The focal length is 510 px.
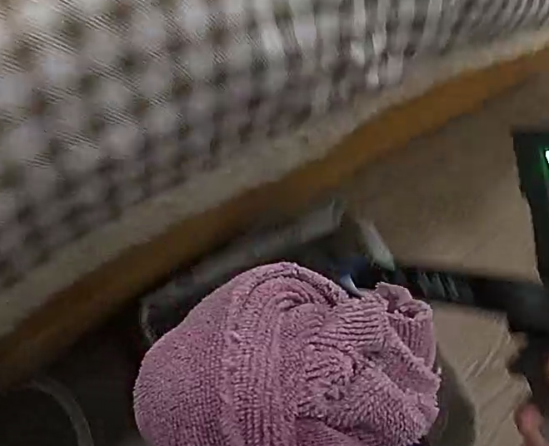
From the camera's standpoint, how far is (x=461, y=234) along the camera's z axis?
27.59 inches

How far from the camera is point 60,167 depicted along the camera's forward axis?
12.3 cm

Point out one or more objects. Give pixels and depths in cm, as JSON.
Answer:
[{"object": "purple cloth", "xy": [284, 423], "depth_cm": 8.8}]

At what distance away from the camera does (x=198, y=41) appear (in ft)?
0.427

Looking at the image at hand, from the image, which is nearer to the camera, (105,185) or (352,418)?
(352,418)

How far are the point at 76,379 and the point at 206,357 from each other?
450 millimetres

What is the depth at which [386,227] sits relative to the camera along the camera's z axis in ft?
2.169

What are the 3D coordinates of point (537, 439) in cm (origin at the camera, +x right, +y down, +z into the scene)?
(12.5, 9.7, 20.3)

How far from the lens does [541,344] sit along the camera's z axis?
196mm

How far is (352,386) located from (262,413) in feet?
0.068

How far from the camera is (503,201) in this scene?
2.463 feet

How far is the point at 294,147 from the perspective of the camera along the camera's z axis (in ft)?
0.680

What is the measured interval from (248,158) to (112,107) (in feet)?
0.236

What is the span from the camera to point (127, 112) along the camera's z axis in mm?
128

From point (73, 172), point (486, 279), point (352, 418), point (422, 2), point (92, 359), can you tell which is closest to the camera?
point (352, 418)

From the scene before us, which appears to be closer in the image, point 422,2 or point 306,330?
point 306,330

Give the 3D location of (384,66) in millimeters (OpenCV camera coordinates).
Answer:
(42, -62, 191)

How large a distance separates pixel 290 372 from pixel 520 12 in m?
0.223
